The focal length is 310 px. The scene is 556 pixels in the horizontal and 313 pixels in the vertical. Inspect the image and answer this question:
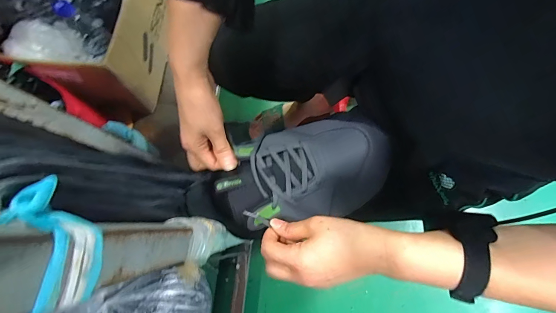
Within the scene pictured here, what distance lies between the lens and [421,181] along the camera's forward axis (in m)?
0.406

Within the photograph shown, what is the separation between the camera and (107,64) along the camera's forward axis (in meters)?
0.573

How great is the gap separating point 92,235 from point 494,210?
1.571 ft

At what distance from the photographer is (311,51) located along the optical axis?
0.478m

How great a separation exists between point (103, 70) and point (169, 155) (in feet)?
0.912

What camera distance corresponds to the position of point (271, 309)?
850 millimetres

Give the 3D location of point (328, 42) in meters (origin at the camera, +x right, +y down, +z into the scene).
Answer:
(0.077, -0.175, 0.471)

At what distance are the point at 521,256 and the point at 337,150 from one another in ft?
0.686

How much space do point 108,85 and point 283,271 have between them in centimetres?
57.5

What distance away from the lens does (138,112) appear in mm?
804

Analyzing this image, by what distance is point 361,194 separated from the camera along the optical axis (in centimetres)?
40.0

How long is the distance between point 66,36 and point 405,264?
28.04 inches

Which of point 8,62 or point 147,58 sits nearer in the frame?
point 8,62

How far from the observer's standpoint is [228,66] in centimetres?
47.2

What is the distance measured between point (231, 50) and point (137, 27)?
1.095 feet

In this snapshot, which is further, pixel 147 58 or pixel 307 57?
pixel 147 58

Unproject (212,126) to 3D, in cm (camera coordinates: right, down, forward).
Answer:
(-7.6, -3.6, 36.0)

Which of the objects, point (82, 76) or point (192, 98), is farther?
point (82, 76)

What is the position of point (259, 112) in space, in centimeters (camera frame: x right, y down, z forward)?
(-5.4, -12.6, 88.8)

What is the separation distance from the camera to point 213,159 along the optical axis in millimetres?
391

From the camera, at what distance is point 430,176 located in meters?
0.402

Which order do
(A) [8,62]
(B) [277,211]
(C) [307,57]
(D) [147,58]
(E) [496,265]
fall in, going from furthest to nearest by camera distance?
(D) [147,58]
(A) [8,62]
(C) [307,57]
(B) [277,211]
(E) [496,265]

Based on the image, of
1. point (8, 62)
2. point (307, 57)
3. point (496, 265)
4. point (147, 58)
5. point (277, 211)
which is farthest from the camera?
point (147, 58)
